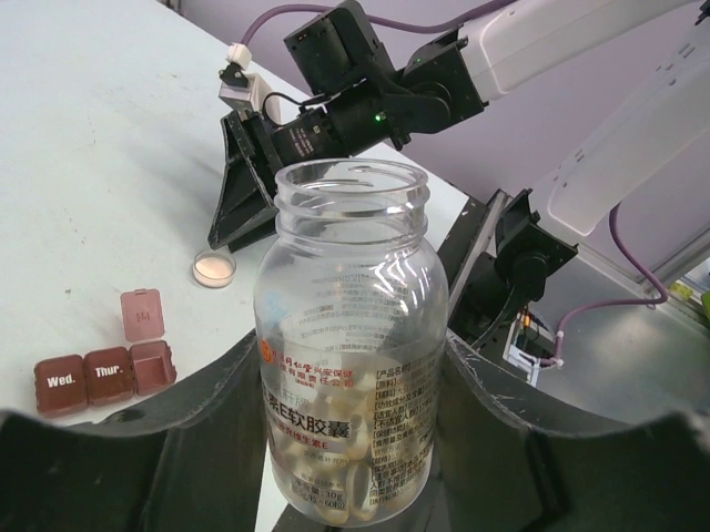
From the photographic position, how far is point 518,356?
511 mm

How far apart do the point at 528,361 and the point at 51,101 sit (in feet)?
2.09

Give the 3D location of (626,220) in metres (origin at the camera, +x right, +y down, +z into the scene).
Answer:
(0.444, -0.083, 0.713)

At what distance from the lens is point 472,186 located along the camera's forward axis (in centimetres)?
79.2

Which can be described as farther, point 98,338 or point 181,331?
point 181,331

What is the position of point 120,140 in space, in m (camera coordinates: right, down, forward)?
(-0.278, -0.151, 0.501)

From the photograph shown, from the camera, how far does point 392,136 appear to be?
0.38m

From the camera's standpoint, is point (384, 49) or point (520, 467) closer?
point (520, 467)

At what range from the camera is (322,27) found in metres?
0.34

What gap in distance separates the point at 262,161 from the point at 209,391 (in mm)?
338

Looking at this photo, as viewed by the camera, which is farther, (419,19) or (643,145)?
(419,19)

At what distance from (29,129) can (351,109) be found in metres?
0.35

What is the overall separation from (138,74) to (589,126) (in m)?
0.67

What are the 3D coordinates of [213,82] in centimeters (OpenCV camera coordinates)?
(-22.2, -28.6, 65.7)

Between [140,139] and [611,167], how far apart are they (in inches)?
19.88

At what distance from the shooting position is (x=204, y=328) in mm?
384

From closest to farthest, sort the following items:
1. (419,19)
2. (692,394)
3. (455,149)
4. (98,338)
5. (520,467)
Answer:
1. (520,467)
2. (98,338)
3. (692,394)
4. (419,19)
5. (455,149)

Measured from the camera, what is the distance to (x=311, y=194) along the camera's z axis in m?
0.09

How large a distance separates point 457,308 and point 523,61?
10.88 inches

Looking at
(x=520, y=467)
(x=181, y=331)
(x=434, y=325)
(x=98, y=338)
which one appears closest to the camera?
(x=520, y=467)

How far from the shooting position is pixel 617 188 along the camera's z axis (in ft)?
1.25

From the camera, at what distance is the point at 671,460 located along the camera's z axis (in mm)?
38

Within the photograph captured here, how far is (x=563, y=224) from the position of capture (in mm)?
409
